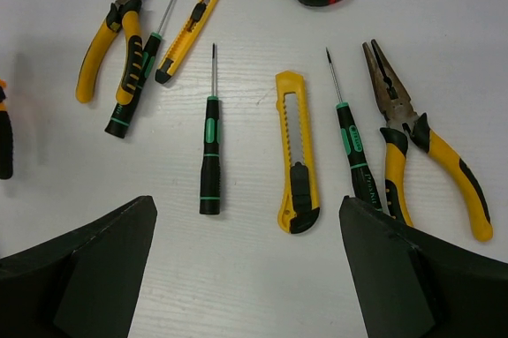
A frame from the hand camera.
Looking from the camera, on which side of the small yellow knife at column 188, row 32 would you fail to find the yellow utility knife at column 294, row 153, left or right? left
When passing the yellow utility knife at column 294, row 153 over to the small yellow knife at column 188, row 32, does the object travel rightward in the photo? no
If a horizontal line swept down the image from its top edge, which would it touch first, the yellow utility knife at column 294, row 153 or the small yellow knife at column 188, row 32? the small yellow knife
